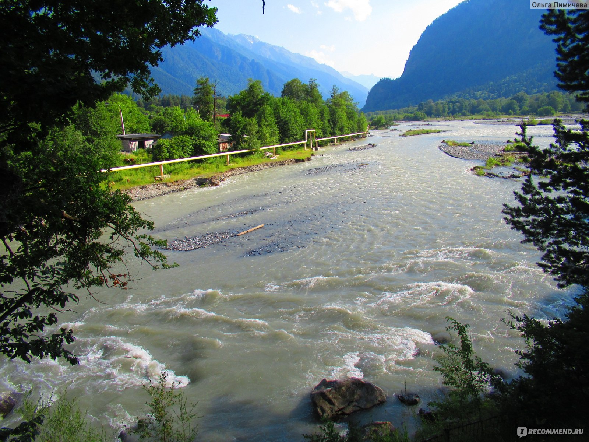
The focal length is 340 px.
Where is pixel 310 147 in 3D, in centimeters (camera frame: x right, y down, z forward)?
(259, -1195, 5475)

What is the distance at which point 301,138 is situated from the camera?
2105 inches

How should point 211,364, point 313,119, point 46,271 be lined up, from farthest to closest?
point 313,119
point 211,364
point 46,271

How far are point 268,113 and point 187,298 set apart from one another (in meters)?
41.0

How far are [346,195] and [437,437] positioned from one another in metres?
20.3

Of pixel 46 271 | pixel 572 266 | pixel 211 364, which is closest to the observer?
pixel 46 271

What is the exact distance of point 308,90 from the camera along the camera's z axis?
76.9m

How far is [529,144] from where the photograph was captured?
5.18 m

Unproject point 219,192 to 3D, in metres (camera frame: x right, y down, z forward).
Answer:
(-5.86, -2.23, 26.42)

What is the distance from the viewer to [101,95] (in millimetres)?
4230

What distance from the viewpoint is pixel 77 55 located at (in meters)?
4.31

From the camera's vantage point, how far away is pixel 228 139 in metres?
41.8

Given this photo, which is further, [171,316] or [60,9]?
[171,316]

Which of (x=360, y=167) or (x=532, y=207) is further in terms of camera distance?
(x=360, y=167)

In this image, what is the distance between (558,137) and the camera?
505 centimetres

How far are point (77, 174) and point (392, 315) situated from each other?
788cm

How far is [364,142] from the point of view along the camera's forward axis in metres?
68.8

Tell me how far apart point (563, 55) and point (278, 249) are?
436 inches

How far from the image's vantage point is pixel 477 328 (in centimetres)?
830

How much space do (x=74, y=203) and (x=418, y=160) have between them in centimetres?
3959

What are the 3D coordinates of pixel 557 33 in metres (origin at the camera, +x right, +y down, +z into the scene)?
(3.76, -2.67, 4.82)

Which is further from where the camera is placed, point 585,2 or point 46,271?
point 585,2

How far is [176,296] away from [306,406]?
6.33 metres
